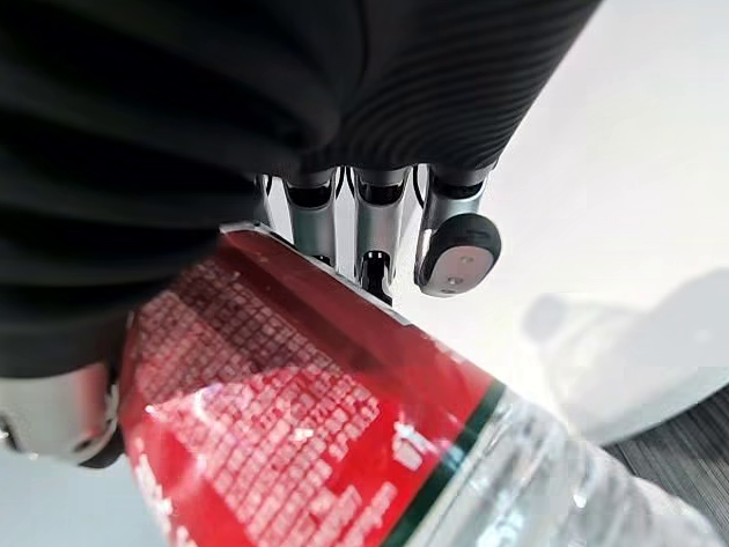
The spot at pixel (359, 462) has a depth from the camera of 5.9 cm.
From the viewpoint of this photo, the spot at pixel (380, 463) is 5.9 cm away.
Taking depth into account, the spot at pixel (282, 371) and the spot at pixel (359, 462) are 2.2 cm apart.
